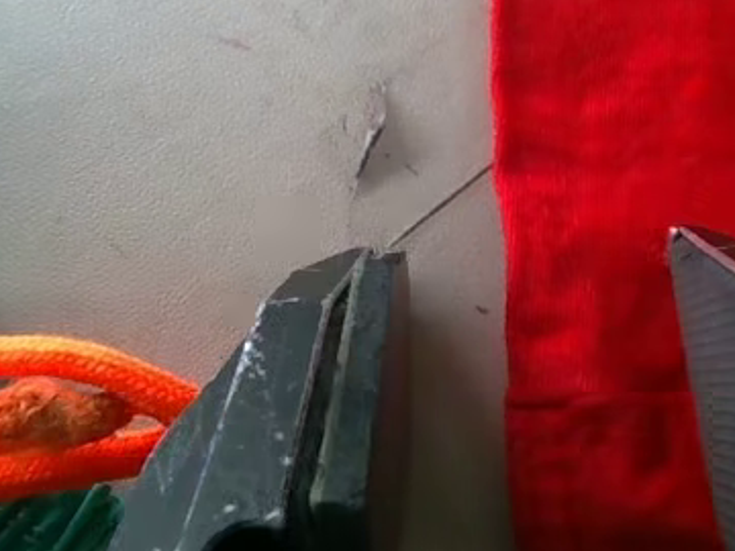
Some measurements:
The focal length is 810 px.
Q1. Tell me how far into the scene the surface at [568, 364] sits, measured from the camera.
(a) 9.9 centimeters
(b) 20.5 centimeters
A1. (a)

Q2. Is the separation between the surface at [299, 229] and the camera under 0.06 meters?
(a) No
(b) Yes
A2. (a)

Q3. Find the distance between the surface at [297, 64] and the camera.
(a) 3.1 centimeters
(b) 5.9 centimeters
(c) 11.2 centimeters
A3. (c)

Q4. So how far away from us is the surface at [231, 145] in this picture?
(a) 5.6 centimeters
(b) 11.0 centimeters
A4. (b)

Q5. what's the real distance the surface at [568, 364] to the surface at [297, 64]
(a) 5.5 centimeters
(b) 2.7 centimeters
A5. (a)

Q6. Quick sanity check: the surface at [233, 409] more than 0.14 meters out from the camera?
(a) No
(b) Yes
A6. (a)

